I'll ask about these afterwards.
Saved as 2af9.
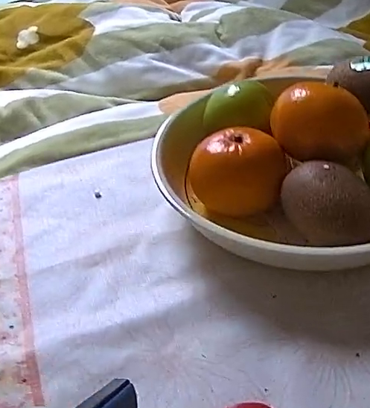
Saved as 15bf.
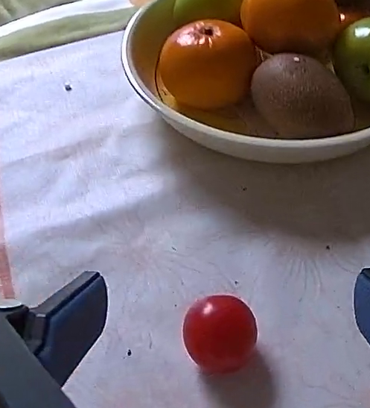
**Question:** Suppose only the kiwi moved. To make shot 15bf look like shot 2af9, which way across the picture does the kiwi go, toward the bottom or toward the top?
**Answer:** toward the bottom

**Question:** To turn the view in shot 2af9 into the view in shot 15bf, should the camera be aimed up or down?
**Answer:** down

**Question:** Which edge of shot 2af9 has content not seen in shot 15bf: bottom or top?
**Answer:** top

